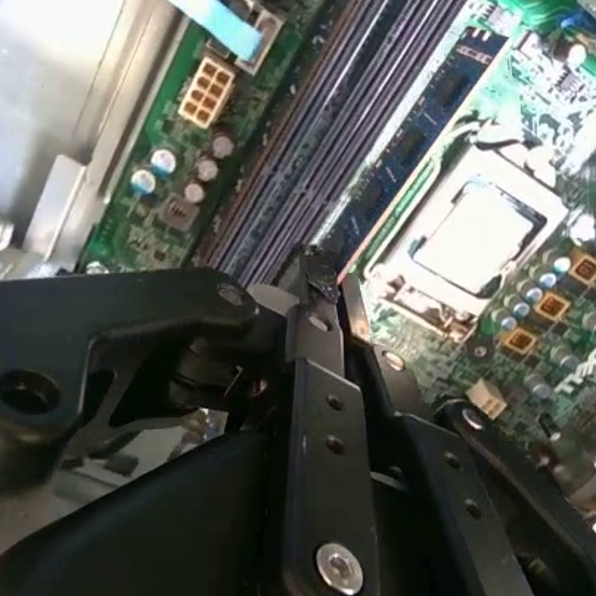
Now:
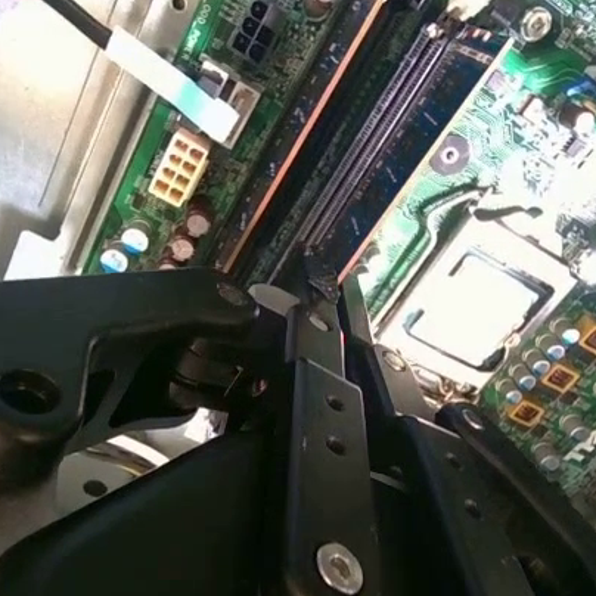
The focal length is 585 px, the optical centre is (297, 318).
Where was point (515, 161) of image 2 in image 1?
[513, 95]
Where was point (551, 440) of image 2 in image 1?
[542, 371]
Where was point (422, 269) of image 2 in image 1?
[426, 196]
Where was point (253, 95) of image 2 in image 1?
[275, 24]
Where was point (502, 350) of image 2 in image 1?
[498, 278]
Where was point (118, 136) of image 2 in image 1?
[149, 66]
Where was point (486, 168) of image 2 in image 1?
[486, 101]
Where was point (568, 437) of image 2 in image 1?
[559, 367]
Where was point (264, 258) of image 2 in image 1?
[280, 184]
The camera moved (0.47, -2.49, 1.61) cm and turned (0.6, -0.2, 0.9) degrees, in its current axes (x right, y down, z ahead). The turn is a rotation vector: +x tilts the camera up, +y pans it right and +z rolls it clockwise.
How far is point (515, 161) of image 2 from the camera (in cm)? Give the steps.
Match in image 1: (513, 95)
Lens distortion: small
Corrected for the turn = (513, 95) rotated by (-0.6, 0.2, -0.9) degrees = (511, 98)
Parallax in y = 98 − 161 = -63 px
Pixels from centre = 98 − 318 = -220 px
Depth = (focal length × move down − pixels from centre × move ahead) / parallax = (585 × (-2.49) − (-220) × 1.61) / (-63) = (-1456.65 − (-354.2)) / (-63) = -1102.45 / (-63) = 17.5 cm
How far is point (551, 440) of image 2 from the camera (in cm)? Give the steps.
Match in image 1: (542, 371)
Lens distortion: small
Corrected for the turn = (542, 371) rotated by (-0.6, 0.2, -0.9) degrees = (545, 373)
Parallax in y = 373 − 440 = -67 px
Pixels from centre = 373 − 318 = 55 px
Depth = (focal length × move down − pixels from centre × move ahead) / parallax = (585 × (-2.49) − 55 × 1.61) / (-67) = (-1456.65 − 88.55) / (-67) = -1545.2 / (-67) = 23.1 cm
